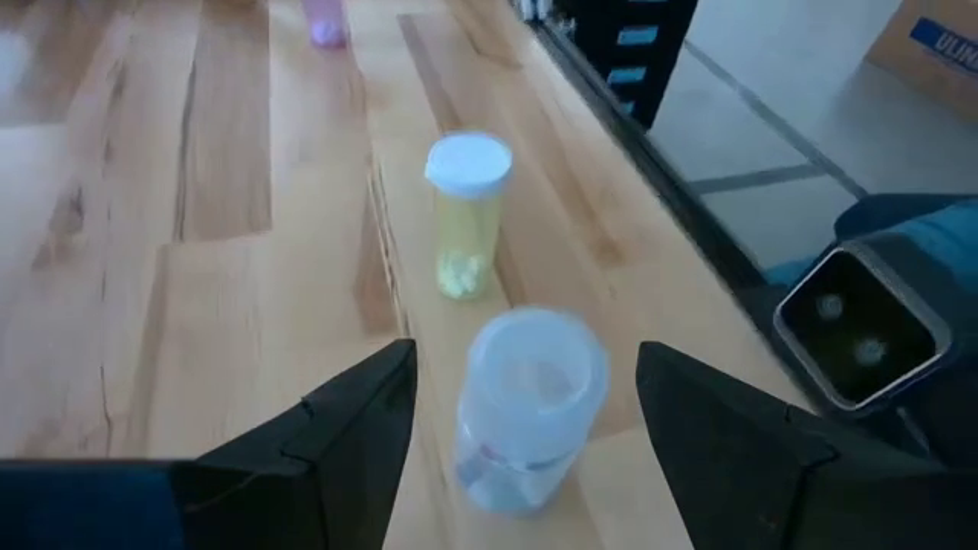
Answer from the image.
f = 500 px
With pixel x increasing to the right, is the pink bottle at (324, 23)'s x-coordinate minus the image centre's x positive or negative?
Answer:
negative
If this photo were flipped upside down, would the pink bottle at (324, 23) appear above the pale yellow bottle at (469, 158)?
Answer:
no
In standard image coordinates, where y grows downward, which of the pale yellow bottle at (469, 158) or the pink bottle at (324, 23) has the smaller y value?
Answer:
the pink bottle
